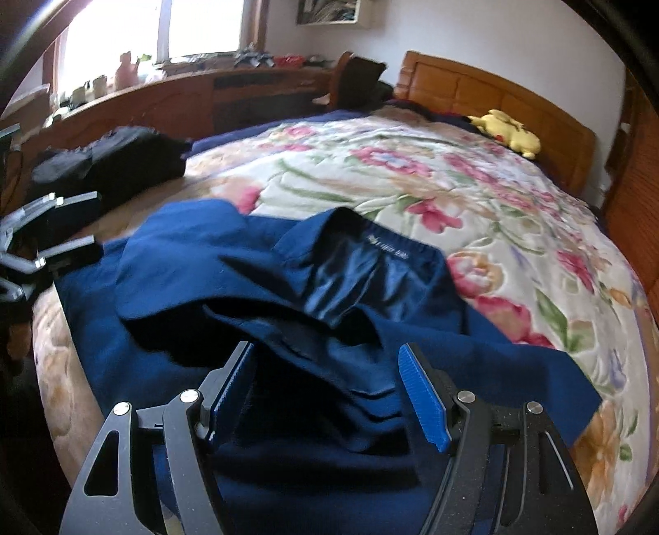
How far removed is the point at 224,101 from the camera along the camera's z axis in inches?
34.51

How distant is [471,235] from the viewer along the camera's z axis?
0.38 metres

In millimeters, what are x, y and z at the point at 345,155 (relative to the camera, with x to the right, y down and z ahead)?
(45, -305, 567)

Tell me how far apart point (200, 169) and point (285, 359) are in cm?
48.6

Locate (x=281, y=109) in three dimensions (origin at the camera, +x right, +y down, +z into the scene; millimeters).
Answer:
(-259, -973, 1196)

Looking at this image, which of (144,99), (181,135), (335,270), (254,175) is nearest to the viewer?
(335,270)

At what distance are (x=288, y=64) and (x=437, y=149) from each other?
3.758 feet

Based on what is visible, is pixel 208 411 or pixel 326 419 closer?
pixel 208 411

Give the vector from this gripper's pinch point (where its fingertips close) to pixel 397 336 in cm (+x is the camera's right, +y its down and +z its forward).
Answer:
(4.3, -0.1, 2.5)

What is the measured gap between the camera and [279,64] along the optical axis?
1.12 meters

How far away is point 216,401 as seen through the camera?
0.07 m

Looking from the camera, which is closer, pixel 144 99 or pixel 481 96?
pixel 144 99

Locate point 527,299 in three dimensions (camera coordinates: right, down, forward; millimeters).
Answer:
(292, 28, 286)

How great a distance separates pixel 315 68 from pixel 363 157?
5.141ft

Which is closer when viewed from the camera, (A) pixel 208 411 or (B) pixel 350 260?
(A) pixel 208 411

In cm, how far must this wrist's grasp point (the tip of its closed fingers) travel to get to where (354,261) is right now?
14.5

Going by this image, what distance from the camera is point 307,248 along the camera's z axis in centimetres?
25.7

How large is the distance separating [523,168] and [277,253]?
1.29m

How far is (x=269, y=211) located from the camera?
356mm

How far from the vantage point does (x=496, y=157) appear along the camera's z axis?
918 millimetres

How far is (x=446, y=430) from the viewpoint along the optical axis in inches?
2.41

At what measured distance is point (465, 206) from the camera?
1.513 feet

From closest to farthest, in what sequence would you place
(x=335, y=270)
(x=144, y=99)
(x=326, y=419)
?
(x=326, y=419)
(x=335, y=270)
(x=144, y=99)

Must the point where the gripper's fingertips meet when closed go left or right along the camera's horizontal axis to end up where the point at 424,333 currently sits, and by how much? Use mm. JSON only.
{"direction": "right", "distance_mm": 64}

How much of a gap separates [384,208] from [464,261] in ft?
0.50

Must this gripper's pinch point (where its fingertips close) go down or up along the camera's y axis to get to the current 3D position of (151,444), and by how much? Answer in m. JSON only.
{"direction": "down", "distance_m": 0.020}

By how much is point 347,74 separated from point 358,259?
1.03 m
